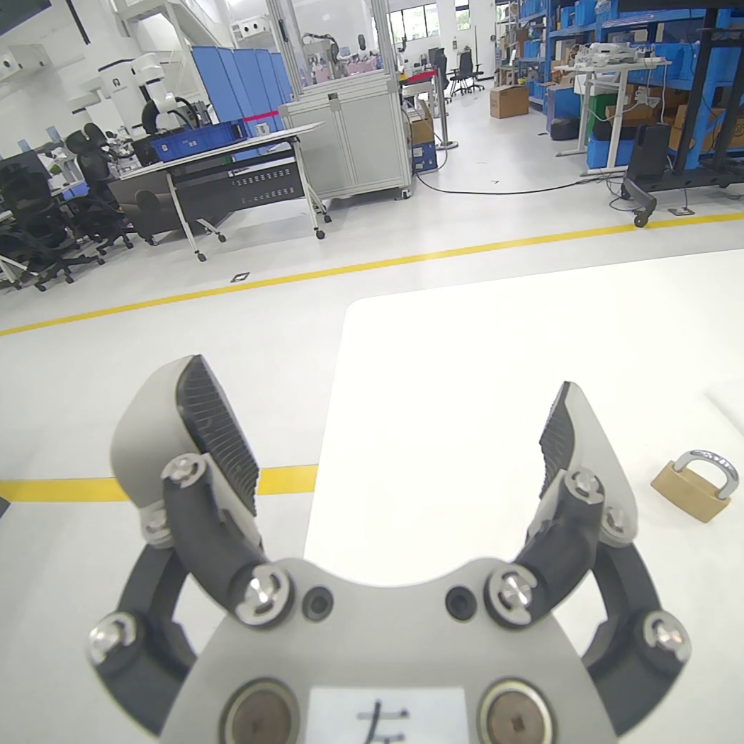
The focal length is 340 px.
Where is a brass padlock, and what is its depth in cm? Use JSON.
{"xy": [677, 482], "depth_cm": 24.7}
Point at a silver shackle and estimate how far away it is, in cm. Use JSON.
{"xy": [689, 456], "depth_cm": 23.2}
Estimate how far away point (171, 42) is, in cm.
413.0
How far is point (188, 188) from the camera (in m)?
2.819
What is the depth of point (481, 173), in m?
3.118
